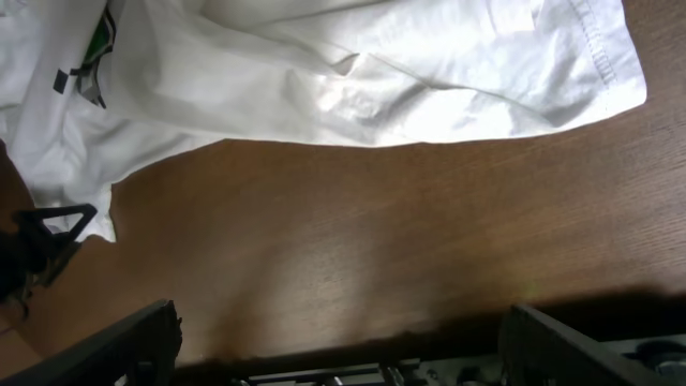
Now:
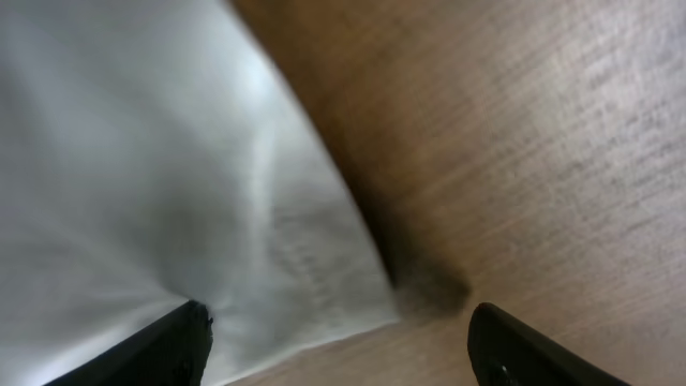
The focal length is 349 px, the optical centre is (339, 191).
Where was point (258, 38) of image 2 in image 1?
out of view
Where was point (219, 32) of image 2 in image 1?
out of view
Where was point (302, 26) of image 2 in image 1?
out of view
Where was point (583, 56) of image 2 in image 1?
out of view
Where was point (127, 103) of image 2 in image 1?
out of view
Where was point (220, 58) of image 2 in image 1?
out of view
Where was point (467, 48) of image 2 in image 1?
out of view
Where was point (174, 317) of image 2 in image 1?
on the gripper
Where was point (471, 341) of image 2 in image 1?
on the gripper
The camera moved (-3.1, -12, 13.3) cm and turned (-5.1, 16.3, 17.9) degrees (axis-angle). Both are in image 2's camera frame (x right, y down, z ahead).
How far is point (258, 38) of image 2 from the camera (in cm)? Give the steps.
Match in image 1: out of view, so can't triangulate
Depth ≈ 6.4 cm
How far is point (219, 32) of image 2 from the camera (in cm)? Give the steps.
Match in image 1: out of view, so can't triangulate
Depth ≈ 6.4 cm
